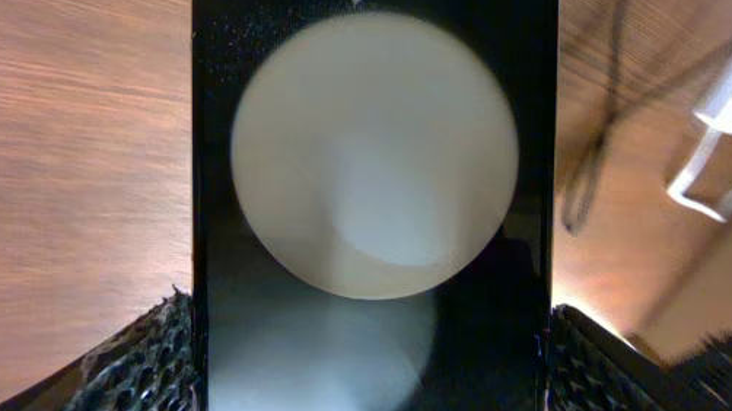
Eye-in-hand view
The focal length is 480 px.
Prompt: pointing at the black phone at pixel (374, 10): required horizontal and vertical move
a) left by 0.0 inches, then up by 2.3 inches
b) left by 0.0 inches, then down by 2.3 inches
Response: a)

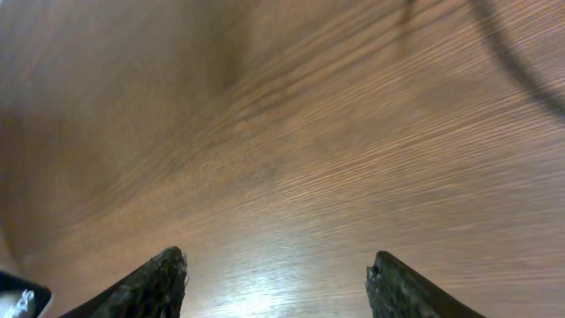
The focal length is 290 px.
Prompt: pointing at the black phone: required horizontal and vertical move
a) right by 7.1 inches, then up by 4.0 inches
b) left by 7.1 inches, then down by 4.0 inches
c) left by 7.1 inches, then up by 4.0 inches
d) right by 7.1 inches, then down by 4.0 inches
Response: b)

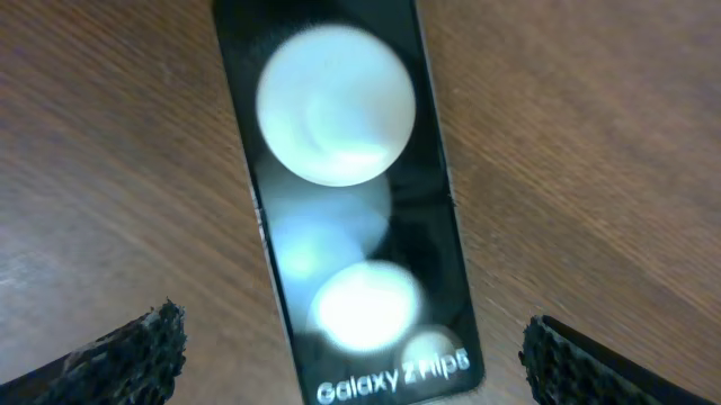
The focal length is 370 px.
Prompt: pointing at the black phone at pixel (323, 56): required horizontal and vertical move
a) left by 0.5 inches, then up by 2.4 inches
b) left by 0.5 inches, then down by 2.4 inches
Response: a)

